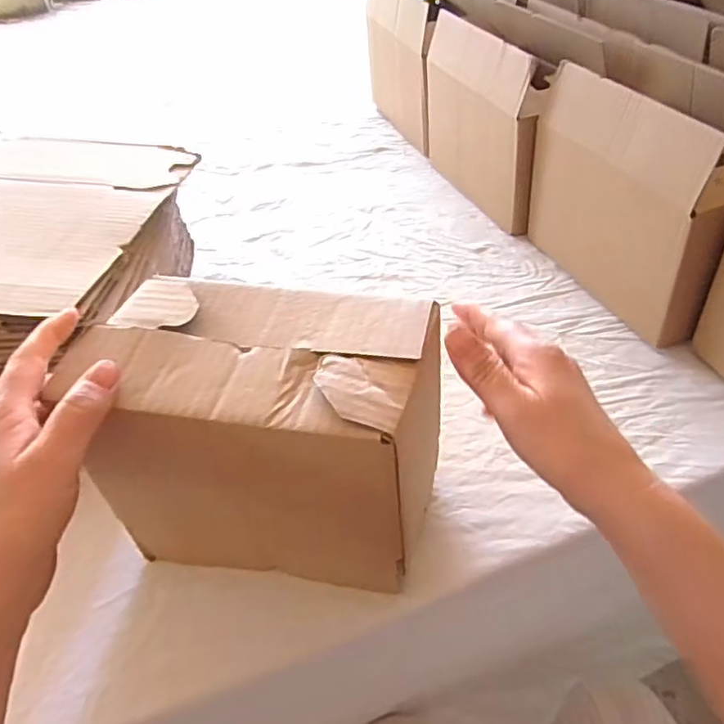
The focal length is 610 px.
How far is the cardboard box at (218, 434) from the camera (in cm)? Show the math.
Edges: (44, 399), (440, 399)
Real size ≈ 26.2 cm
Apparent size = 440 - 44 = 396 px
Depth = focal length · real size / apparent size = 610 · 26.2 / 396 = 40.4 cm
